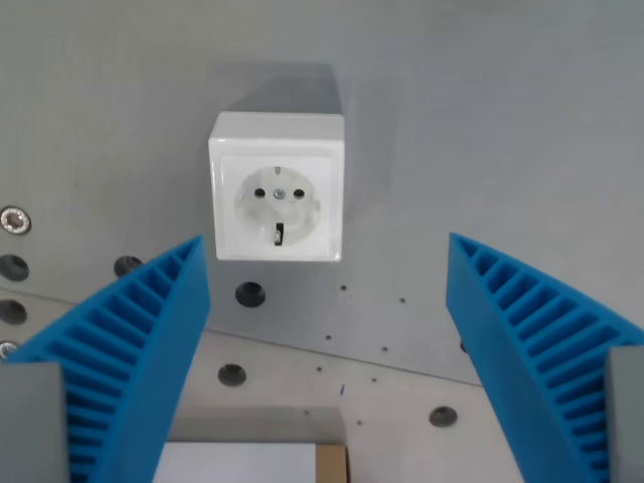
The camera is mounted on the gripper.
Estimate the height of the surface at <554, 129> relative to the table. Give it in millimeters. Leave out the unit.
0

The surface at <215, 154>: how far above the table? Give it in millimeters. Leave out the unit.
46

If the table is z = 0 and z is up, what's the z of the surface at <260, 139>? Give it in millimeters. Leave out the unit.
43

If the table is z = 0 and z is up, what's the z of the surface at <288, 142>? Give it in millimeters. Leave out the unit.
44

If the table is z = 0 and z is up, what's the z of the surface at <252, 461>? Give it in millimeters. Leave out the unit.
21

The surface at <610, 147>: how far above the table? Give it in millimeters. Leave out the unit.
0

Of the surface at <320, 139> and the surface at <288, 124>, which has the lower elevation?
surface at <288, 124>

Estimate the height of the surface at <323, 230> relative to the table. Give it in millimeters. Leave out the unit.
47

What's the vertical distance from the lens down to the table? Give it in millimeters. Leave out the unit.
309

